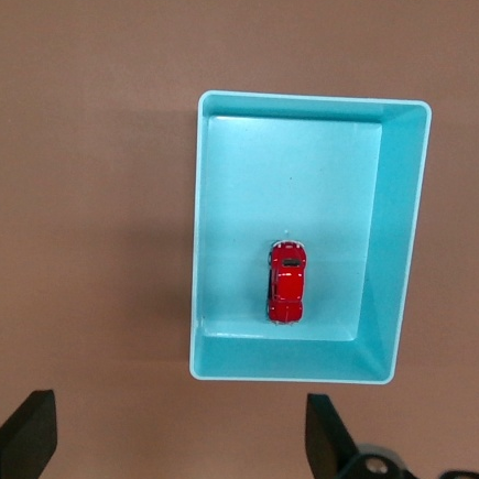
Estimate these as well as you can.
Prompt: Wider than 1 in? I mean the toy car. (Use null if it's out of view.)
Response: Yep

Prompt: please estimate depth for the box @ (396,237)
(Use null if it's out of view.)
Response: 19.3 in

